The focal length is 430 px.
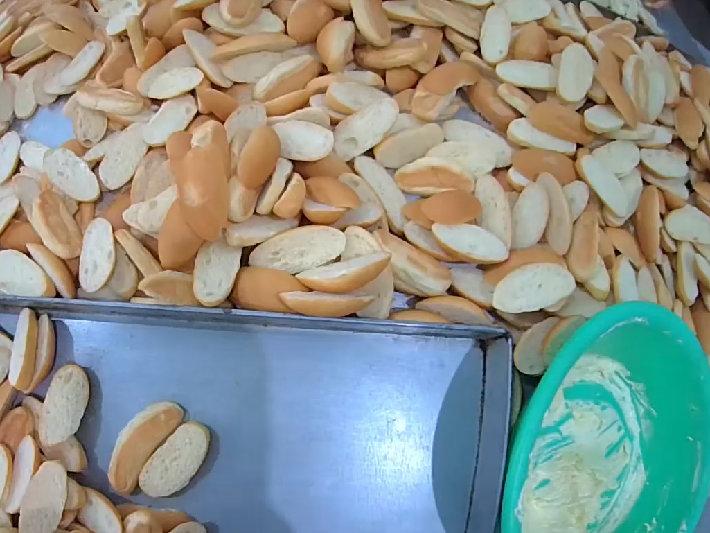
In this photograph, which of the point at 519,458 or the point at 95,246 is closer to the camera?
the point at 519,458

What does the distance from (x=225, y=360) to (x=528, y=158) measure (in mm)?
396

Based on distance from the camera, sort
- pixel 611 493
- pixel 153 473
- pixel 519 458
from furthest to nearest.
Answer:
pixel 611 493, pixel 153 473, pixel 519 458

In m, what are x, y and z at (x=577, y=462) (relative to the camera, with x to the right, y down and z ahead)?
(0.264, 0.203, 0.396)

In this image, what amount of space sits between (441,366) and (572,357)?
145 mm

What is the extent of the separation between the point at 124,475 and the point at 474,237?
16.30 inches

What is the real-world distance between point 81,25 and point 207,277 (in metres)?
0.425

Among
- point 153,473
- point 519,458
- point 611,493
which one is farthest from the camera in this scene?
point 611,493

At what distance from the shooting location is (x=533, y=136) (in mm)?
462

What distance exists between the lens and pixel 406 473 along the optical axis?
0.388 metres

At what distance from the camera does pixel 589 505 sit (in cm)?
37.4

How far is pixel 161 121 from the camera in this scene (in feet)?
1.322

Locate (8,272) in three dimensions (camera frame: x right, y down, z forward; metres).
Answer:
(-0.357, -0.004, 0.339)

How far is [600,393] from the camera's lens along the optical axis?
17.10 inches

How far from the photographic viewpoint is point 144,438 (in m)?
0.343

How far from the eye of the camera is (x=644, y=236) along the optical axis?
0.422 m

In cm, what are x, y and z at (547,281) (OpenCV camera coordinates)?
(19.6, 1.0, 39.8)

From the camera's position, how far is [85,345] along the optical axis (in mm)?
367

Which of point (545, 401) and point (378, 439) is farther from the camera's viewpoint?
point (378, 439)

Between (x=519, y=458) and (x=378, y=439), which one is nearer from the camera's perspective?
(x=519, y=458)

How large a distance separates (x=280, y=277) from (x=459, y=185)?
0.221 meters

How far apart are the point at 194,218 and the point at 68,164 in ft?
0.618

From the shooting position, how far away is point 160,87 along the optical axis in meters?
0.417
